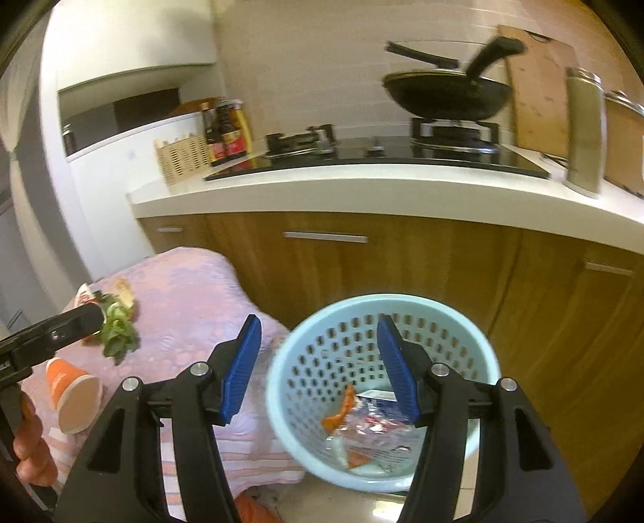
Prompt: How far is point (118, 345) located from the desk at (189, 290)? [cm]
Response: 14.5 cm

Prompt: I'd like the distance from the camera to the desk at (189, 290). [cm]
Response: 34.1 cm

Prompt: Please compute the straight-line distance between the basket at (382, 390) and point (172, 267). [cm]
Response: 47.7 cm

Prompt: How far away does point (172, 267) sit from the point where this was shot? [cm]
Response: 41.5 cm

Prompt: Need the farther of the basket at (382, 390) and point (162, 343) from the camera.
Response: the basket at (382, 390)

Prompt: Point (399, 182) vs point (205, 350), which is nearer the lens?
Response: point (205, 350)

Prompt: What is the distance between the camera and point (400, 80)? [cm]
Response: 37.0 cm

Prompt: Looking at this photo, what's the depth of point (118, 345)? [cm]
Response: 23.1 cm

